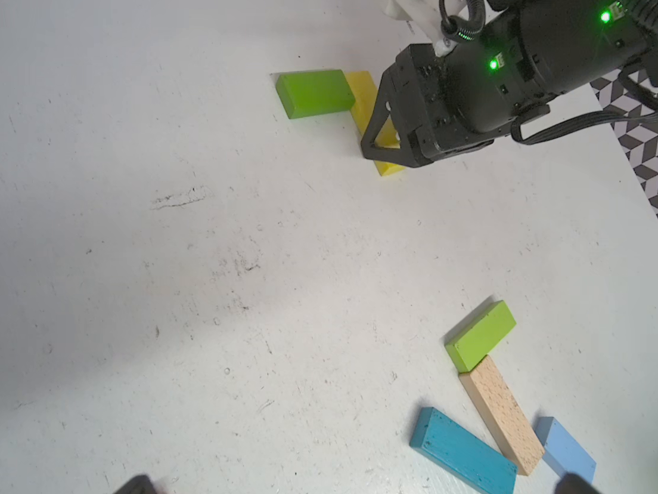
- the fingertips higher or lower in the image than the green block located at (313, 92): lower
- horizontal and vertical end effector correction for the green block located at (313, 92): left 1.7 cm, up 5.2 cm
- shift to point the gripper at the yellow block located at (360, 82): right 2.4 cm, up 5.6 cm
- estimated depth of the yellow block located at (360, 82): 35.9 cm
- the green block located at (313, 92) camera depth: 32.8 cm
